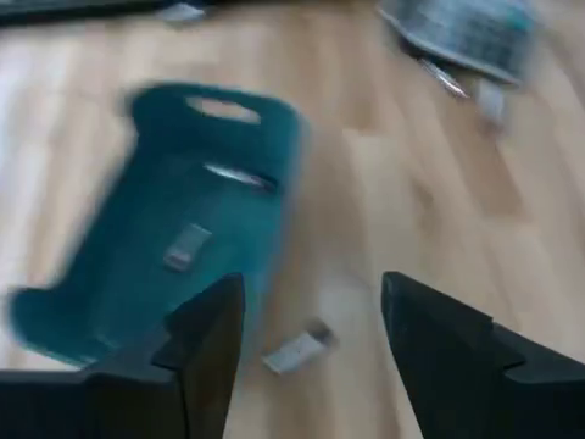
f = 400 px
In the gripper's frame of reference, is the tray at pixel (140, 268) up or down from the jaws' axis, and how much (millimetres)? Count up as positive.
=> -85
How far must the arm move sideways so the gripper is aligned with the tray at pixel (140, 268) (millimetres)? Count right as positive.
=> -124
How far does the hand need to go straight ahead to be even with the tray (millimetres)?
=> 185
